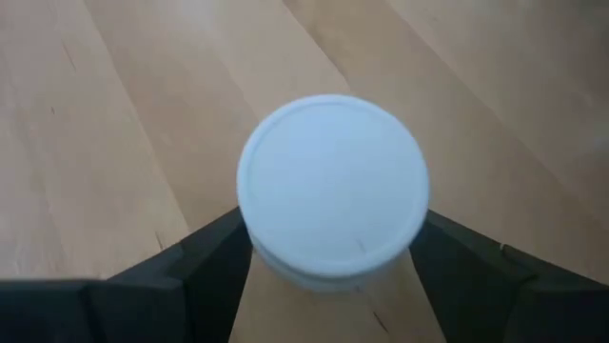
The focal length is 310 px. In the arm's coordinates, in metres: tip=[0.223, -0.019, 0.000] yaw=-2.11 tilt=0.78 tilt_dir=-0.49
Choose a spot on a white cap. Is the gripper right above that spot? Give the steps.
White cap: pixel (333, 179)
Going straight down, the gripper lands at: (333, 222)
Gap right in the picture ≈ -0.002 m
Gap up in the picture ≈ 0.003 m
Picture right, in the arm's axes = (cos(yaw), sin(yaw)) = (cos(-2.11), sin(-2.11)) = (-0.513, -0.858)
Picture up, in the arm's axes = (-sin(yaw), cos(yaw)) = (0.858, -0.513)
Move = gap right × picture right + gap up × picture up = -0.002 × (-0.513, -0.858) + 0.003 × (0.858, -0.513) = (0.004, 0.000) m
Target = tip + move = (0.223, -0.019) + (0.004, 0.000) = (0.227, -0.019) m
Distance to move = √(0.004² + 0.000²) = 0.004 m
Lined up (within 0.02 m)? 0.004 < 0.02, so yes
